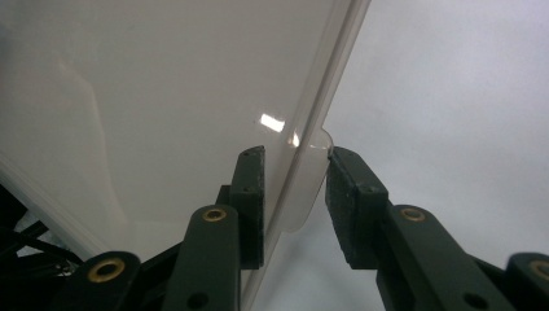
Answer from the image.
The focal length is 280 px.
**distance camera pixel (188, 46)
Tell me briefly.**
17.0 cm.

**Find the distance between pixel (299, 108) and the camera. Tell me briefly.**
Somewhere near 12.5 cm.

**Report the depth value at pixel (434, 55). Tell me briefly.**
Approximately 11.9 cm.

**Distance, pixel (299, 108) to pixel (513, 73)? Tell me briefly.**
8.4 cm or so.

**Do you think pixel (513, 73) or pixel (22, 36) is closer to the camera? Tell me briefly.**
Pixel (513, 73), by the look of it.

